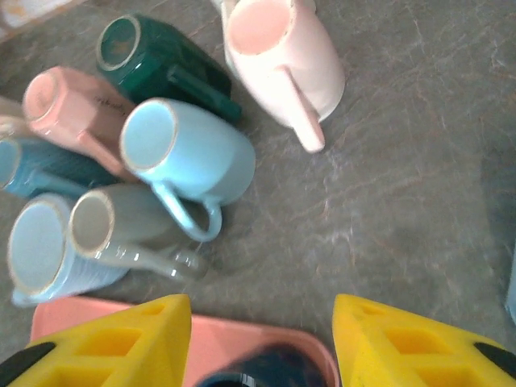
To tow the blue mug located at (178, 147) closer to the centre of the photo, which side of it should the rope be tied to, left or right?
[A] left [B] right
[B]
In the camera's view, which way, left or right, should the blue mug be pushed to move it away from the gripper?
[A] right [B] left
[B]
